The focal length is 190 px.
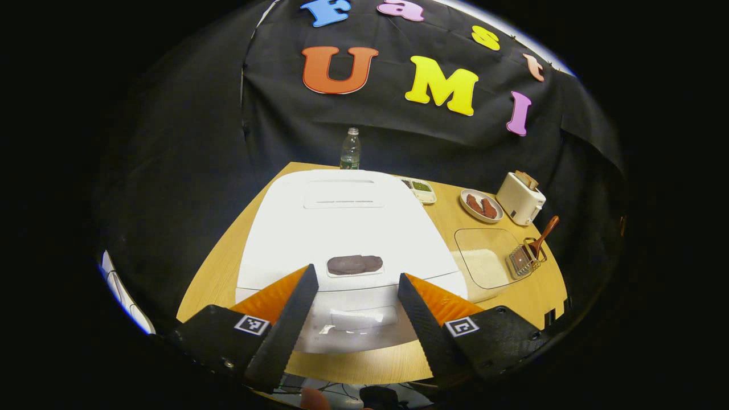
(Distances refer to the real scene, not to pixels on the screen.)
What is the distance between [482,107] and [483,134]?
0.502 ft

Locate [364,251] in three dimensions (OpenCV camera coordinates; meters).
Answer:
(0.002, 0.052, 0.181)

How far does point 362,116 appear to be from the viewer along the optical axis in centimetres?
65.1

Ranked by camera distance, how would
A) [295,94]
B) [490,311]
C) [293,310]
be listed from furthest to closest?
[295,94], [293,310], [490,311]

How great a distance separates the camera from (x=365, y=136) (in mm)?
699

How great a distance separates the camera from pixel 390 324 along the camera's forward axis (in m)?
0.126

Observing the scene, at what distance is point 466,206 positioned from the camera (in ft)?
1.757

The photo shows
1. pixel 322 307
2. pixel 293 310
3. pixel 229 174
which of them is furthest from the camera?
pixel 229 174

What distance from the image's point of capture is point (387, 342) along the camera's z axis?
0.116 m

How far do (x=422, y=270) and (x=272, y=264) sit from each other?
0.491ft

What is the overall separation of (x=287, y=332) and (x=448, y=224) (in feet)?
1.637

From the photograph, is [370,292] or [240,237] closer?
[370,292]

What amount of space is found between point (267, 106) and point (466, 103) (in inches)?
34.29

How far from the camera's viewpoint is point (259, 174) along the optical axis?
0.794m

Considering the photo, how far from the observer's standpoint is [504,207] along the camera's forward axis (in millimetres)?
592

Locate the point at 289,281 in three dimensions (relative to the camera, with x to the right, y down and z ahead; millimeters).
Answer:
(-57, 65, 122)

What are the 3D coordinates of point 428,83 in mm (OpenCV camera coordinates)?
(273, -584, 553)

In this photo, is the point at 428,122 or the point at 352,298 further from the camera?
the point at 428,122

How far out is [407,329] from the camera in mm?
123

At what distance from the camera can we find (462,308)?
86mm

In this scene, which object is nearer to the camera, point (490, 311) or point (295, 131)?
point (490, 311)

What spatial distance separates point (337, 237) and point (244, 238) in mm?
295

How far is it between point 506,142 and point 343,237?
97.7cm
